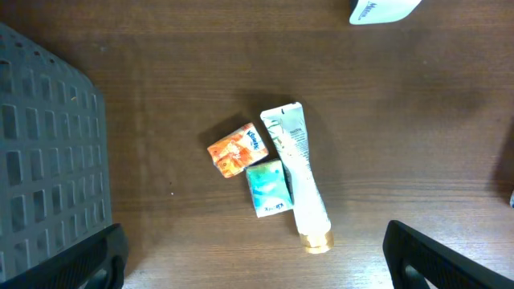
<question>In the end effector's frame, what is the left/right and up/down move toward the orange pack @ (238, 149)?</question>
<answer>Left 0.028 meters and down 0.098 meters</answer>
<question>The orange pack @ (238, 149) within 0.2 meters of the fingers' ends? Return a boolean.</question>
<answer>False</answer>
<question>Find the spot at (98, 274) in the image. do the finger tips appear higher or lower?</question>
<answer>Higher</answer>
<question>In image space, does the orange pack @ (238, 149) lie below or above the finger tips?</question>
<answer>Above</answer>
